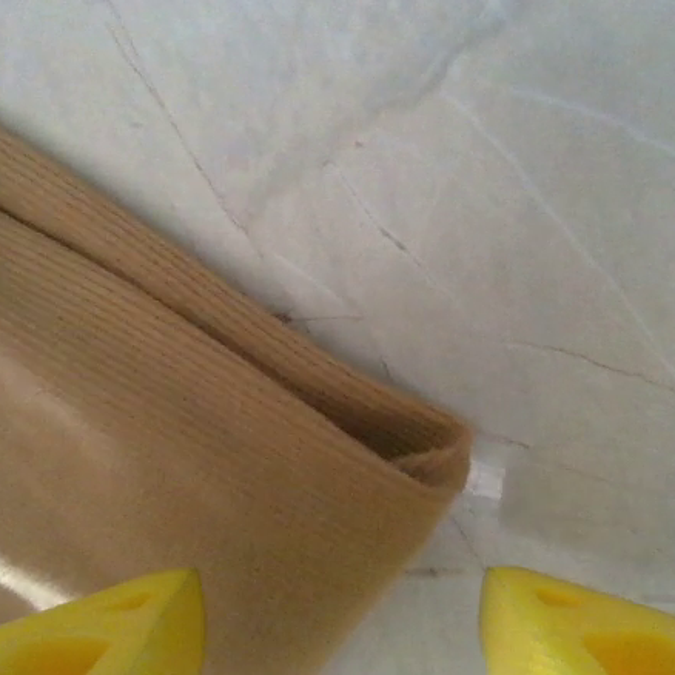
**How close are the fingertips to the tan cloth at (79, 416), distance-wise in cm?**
Estimated at 5.7 centimeters.

